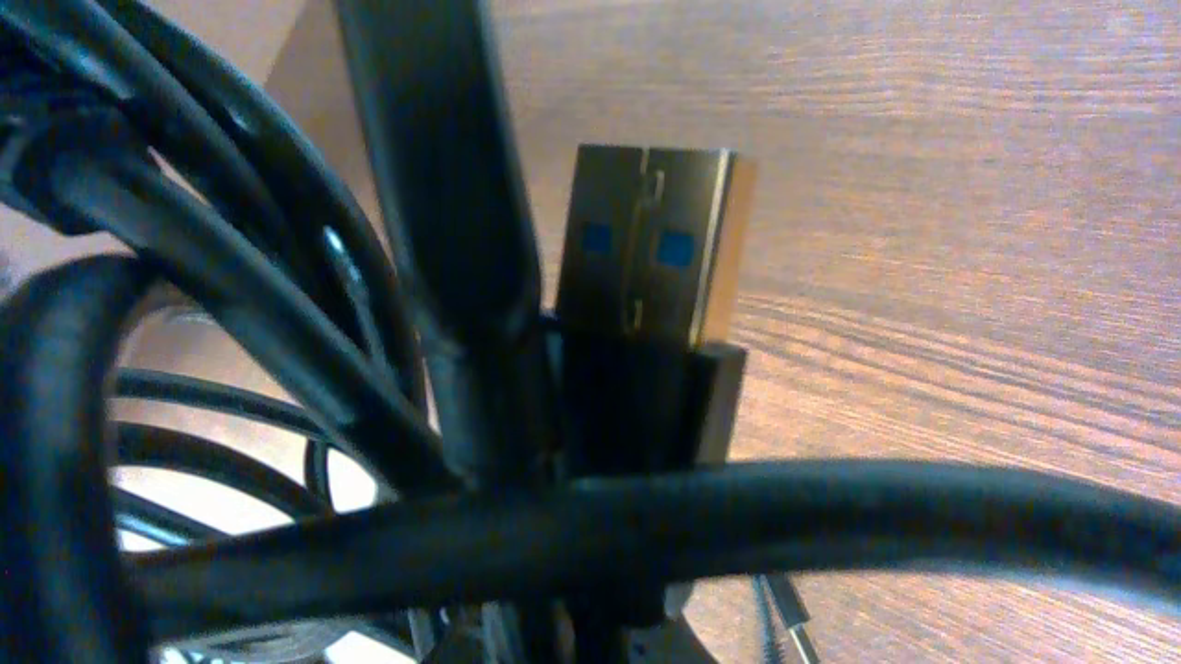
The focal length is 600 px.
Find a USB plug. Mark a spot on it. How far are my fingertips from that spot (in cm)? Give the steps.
Where the fingertips would meet: at (584, 551), depth ≈ 9.5 cm
USB plug: at (661, 200), depth ≈ 9.1 cm
Ahead = object depth − fingertip depth = 9.1 − 9.5 = -0.4 cm
Right of the fingertips ≈ 1.2 cm
Down from the fingertips ≈ -5.5 cm
Straight-line distance = √(ahead² + right² + down²) = √((-0.4)² + 1.2² + (-5.5)²) = 5.6 cm
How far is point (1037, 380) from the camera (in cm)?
28.3
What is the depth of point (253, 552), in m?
0.062
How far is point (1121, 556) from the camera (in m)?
0.060
